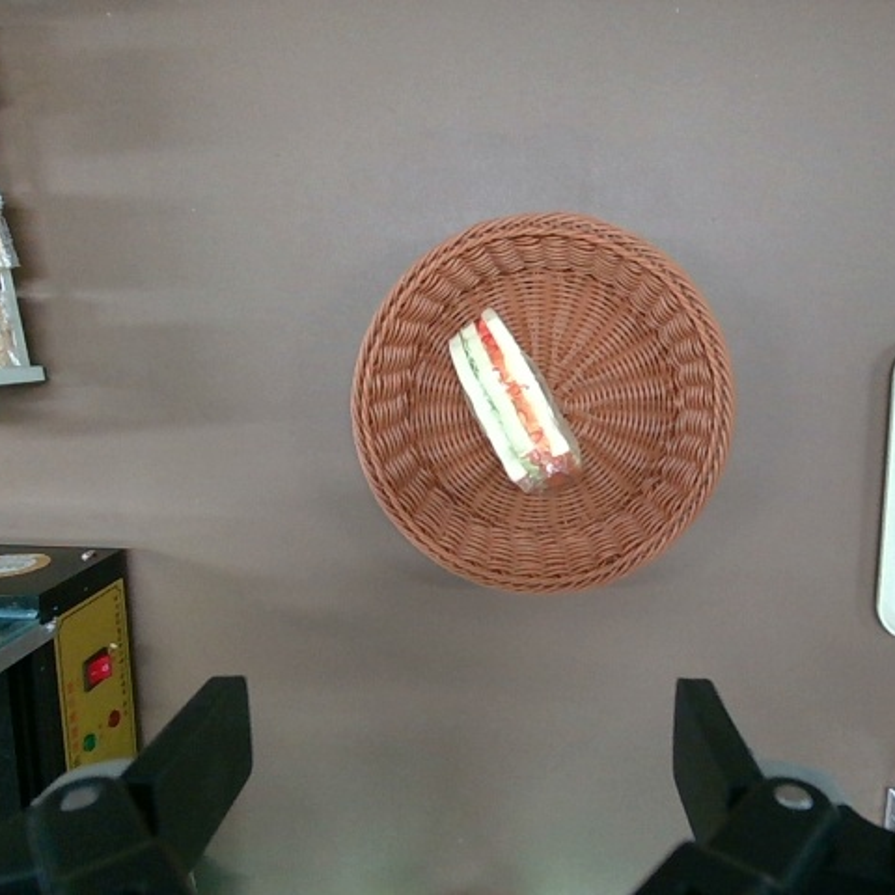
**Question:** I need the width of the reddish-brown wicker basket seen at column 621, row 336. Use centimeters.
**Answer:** about 29.2 cm

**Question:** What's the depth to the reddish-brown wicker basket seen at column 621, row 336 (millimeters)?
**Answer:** about 585 mm

